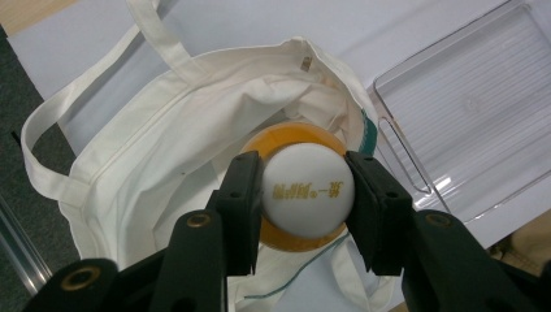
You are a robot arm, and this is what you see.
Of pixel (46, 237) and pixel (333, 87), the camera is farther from pixel (46, 237).
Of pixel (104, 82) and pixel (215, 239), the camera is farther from pixel (104, 82).
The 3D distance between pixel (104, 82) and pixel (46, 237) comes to 105.3 cm.
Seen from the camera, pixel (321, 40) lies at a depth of 33.6 cm.
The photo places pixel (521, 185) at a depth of 33.3 cm.
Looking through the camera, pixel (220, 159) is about 32.2 cm away.
